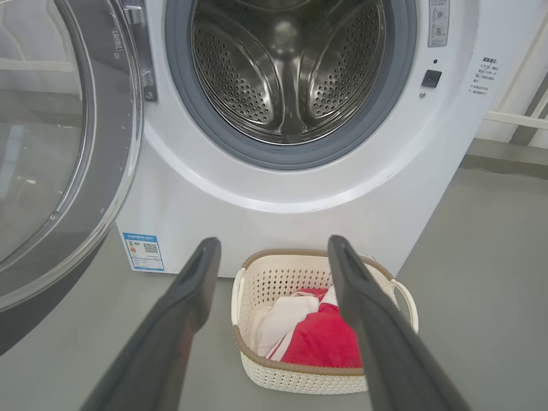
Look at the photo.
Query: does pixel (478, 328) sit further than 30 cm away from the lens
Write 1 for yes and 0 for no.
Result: 1
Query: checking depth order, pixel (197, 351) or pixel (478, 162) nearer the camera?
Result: Pixel (197, 351).
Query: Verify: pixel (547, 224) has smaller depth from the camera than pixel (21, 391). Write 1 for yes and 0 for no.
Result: 0
